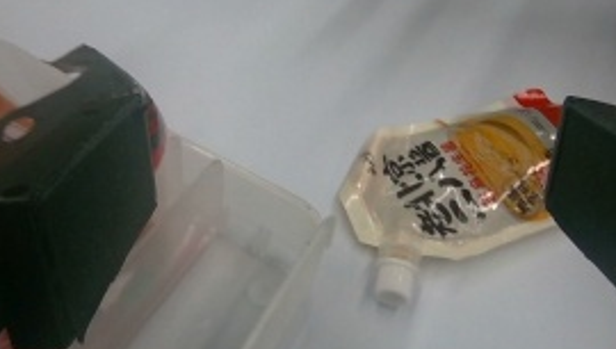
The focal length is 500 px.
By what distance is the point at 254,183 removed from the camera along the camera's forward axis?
22.1 centimetres

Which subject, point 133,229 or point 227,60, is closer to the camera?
point 133,229

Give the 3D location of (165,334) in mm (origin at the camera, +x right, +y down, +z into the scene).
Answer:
(-65, 73, 234)

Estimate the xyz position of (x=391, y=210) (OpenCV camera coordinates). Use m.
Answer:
(0.045, 0.019, 0.271)

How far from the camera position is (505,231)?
0.858 ft

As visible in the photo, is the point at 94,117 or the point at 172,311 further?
the point at 172,311

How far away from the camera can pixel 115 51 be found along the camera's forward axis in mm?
337

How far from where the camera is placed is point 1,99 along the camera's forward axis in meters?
0.243

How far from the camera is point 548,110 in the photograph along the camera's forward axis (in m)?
0.307

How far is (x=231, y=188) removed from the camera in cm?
23.2

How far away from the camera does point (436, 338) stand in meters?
0.240

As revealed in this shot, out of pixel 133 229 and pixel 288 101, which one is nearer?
pixel 133 229

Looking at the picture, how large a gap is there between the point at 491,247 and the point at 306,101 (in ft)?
0.472

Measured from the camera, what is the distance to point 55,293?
0.070m

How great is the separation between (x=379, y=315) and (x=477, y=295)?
0.172ft

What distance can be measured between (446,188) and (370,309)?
0.078 m

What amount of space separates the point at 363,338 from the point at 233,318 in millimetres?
62
